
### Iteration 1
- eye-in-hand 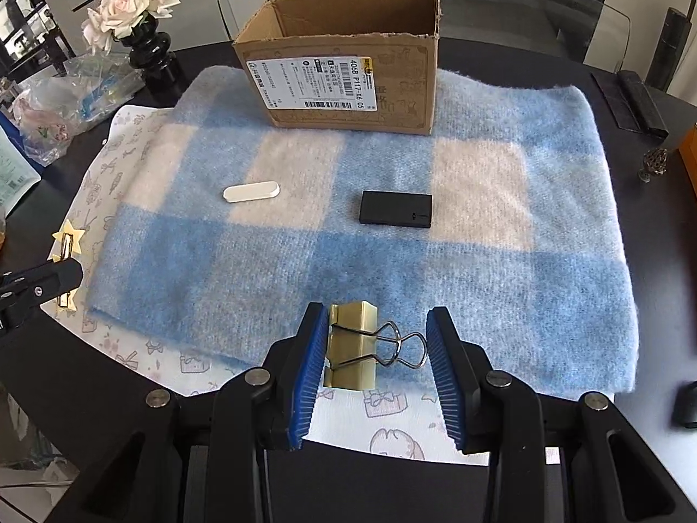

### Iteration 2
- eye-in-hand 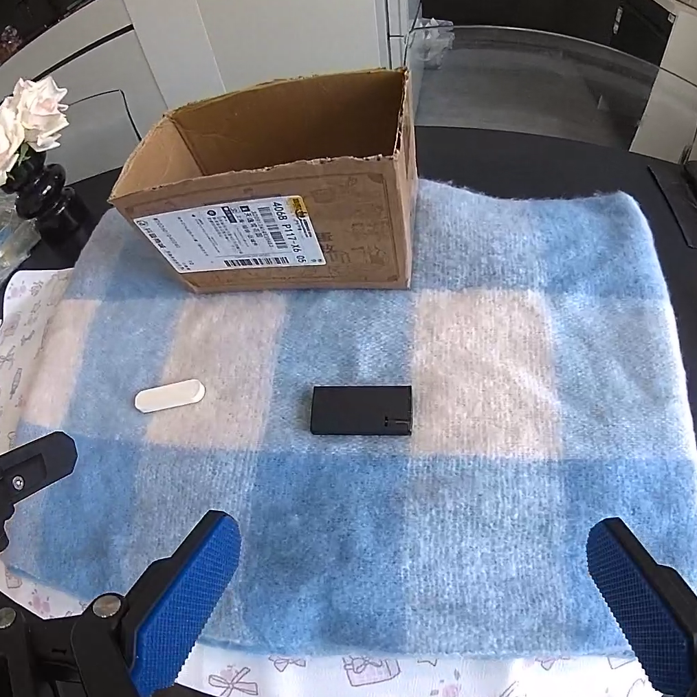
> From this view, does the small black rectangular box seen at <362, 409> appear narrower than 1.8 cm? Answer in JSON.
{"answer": false}
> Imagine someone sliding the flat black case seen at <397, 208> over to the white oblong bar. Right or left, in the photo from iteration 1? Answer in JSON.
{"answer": "left"}
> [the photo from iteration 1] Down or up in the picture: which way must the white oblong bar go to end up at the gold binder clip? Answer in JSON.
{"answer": "down"}
